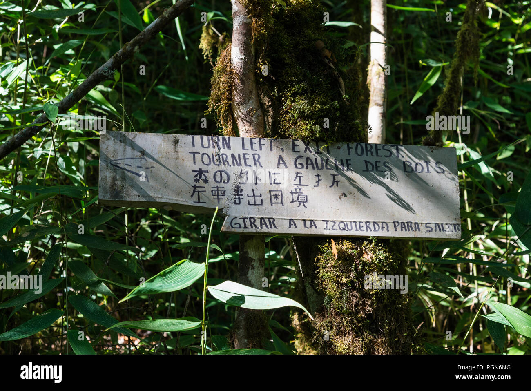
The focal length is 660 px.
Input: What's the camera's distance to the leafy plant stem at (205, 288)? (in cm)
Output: Somewhere near 128.4 cm.
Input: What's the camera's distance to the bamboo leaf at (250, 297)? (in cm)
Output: Somewhere near 128.2 cm.
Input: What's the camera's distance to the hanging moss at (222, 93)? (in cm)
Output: Somewhere near 152.9 cm.
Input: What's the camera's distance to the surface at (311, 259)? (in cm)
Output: Somewhere near 155.9 cm.
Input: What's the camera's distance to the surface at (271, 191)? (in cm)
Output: Somewhere near 147.7 cm.
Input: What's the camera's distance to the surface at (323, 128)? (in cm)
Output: Somewhere near 152.5 cm.
